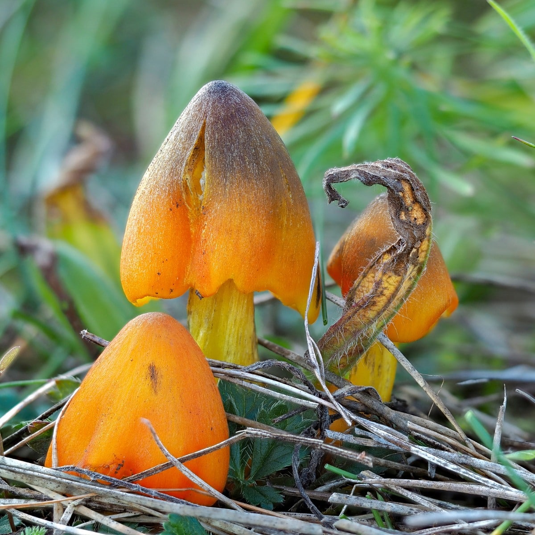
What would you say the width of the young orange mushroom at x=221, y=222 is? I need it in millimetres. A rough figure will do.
30mm
